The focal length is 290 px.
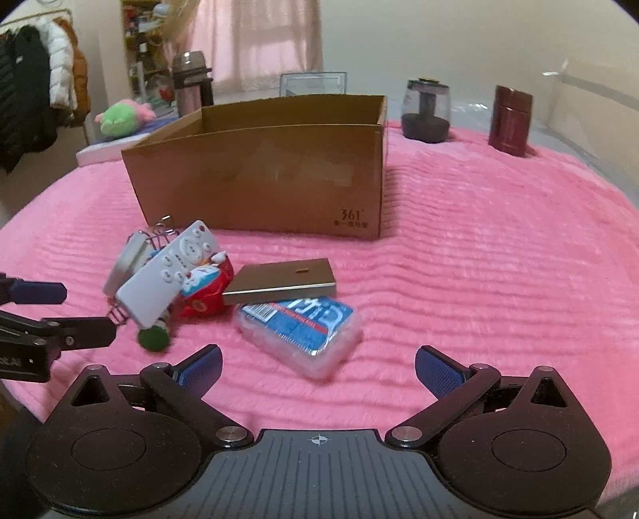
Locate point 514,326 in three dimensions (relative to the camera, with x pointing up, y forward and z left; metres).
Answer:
(-0.047, 0.229, -0.180)

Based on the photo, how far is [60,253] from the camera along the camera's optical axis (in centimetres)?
36.1

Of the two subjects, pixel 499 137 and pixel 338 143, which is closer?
pixel 338 143

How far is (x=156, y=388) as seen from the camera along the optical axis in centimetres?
7.1

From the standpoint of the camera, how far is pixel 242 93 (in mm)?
1965

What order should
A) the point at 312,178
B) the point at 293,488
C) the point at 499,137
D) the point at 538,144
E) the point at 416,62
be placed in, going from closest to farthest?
1. the point at 293,488
2. the point at 312,178
3. the point at 499,137
4. the point at 538,144
5. the point at 416,62

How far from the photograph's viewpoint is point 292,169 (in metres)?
0.29

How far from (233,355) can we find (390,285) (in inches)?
5.96

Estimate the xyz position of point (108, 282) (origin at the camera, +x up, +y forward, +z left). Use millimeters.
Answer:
(-7, 254, 217)

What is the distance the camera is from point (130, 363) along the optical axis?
216 millimetres

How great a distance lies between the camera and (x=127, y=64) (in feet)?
4.62

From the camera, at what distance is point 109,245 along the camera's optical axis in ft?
1.21

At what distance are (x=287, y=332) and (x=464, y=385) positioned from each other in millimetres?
143

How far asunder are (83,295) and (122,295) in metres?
0.17

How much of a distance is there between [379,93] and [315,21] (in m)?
0.95

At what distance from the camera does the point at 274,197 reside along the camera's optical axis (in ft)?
1.06

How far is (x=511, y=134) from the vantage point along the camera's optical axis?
0.58m

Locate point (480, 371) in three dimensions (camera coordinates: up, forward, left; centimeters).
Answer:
(-3.1, 8.3, -5.2)

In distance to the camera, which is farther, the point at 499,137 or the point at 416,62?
the point at 416,62

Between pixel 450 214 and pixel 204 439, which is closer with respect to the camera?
pixel 204 439

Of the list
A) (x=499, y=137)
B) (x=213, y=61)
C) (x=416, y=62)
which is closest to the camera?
(x=499, y=137)

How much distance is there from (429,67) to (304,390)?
1.50 metres

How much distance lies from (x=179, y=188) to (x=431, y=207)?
13.14 inches
